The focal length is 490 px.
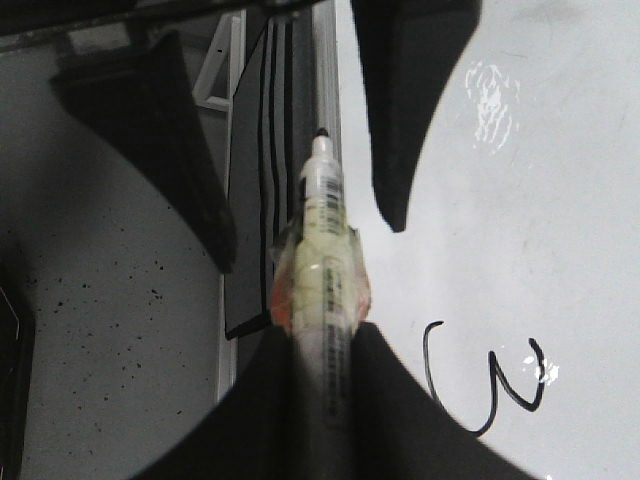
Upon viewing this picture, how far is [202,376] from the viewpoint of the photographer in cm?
105.8

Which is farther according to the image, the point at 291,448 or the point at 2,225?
the point at 2,225

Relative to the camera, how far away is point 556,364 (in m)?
0.260

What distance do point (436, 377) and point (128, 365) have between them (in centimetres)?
87.5

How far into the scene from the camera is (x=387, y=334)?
308 mm

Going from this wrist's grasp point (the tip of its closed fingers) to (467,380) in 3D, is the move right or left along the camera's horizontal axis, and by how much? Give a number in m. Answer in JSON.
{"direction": "right", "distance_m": 0.081}

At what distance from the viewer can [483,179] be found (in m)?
0.305

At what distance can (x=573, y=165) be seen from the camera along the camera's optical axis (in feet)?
0.924

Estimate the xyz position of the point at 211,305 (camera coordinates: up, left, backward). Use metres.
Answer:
(-0.172, 0.255, -1.111)

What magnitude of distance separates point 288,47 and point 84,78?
47.7 cm

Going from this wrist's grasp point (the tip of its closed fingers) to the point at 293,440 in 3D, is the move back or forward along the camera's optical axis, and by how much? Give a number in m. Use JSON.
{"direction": "back", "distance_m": 0.025}

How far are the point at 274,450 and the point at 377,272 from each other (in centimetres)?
25.5

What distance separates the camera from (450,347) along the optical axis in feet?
0.944

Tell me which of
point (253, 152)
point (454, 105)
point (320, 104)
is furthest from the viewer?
point (253, 152)

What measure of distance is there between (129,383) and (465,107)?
916 millimetres

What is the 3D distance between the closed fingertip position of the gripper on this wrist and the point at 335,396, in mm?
22

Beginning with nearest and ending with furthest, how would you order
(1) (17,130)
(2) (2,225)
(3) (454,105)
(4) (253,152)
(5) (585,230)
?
(5) (585,230)
(3) (454,105)
(4) (253,152)
(2) (2,225)
(1) (17,130)

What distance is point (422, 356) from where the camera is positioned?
294 millimetres

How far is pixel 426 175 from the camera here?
0.324 m

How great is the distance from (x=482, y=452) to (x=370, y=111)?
0.095 meters

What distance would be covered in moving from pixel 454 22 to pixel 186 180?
75 mm

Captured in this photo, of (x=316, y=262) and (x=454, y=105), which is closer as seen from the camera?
(x=316, y=262)

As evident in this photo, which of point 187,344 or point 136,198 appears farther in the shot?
point 136,198

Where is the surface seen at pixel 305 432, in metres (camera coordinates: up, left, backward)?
(-0.037, 0.003, -0.091)

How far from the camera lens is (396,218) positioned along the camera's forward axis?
0.149 meters

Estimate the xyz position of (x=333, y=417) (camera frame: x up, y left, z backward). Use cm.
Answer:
(-3.5, -0.2, -9.2)

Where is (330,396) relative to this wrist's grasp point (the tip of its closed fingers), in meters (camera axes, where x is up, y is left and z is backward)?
(0.000, -0.001, 0.022)
